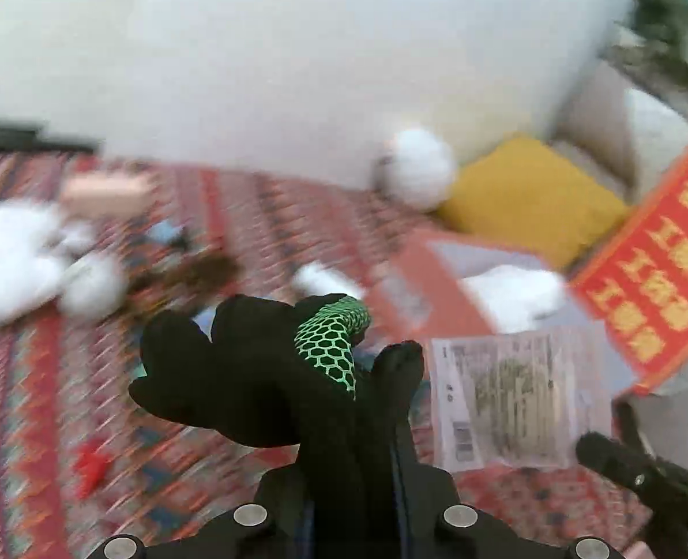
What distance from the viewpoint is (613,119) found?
0.818 m

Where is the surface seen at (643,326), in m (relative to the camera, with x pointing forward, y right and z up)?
(0.708, 0.598, -0.082)

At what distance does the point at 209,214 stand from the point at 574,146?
2.953ft

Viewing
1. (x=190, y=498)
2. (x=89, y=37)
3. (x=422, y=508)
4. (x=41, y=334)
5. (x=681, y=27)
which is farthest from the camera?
(x=681, y=27)

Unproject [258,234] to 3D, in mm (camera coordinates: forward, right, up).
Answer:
(613, -124, 66)

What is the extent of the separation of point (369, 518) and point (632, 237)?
2.988 ft

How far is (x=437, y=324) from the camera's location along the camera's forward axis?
496mm

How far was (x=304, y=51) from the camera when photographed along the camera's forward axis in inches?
27.73

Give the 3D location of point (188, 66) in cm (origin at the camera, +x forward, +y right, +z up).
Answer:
(64.3, -26.9, 36.9)

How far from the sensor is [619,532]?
0.433m

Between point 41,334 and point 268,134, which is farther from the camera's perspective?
point 268,134

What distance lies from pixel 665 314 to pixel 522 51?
0.660 metres

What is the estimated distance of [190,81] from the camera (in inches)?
26.08

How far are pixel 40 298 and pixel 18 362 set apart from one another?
0.209ft

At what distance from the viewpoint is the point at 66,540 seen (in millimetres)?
219

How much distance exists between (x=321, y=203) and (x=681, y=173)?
2.431ft

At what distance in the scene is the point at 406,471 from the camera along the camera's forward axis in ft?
0.264

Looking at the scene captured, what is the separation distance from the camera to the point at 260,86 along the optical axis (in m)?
0.720

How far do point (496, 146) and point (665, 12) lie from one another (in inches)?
25.52

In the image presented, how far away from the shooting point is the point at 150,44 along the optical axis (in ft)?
1.927

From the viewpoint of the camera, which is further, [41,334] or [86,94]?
[86,94]

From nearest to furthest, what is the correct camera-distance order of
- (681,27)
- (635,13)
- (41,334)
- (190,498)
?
1. (190,498)
2. (41,334)
3. (681,27)
4. (635,13)

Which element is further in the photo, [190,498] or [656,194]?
[656,194]
